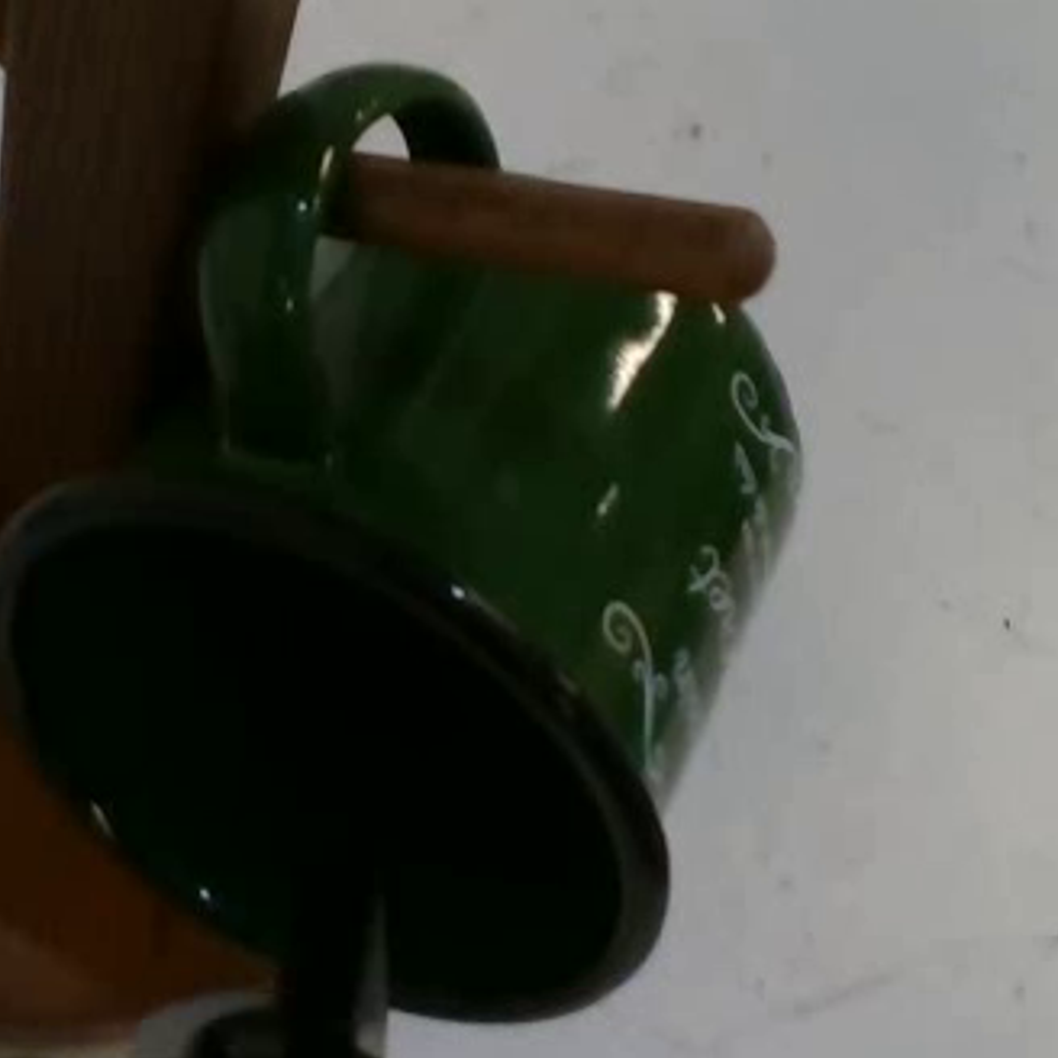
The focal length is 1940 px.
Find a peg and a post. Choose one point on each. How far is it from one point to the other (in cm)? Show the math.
Peg: pixel (549, 227), depth ≈ 19.3 cm
Post: pixel (146, 104), depth ≈ 19.7 cm
Offset across the image ≈ 4.2 cm
Depth offset = 19.7 - 19.3 = 0.4 cm
Straight-line distance = sqrt(offset across the image^2 + depth offset^2) = sqrt(4.2^2 + 0.4^2) = 4.2 cm
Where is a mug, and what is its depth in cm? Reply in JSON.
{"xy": [485, 620], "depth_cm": 20.3}
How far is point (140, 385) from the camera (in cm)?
23.9
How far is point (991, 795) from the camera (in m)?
0.36
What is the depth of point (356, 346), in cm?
21.8
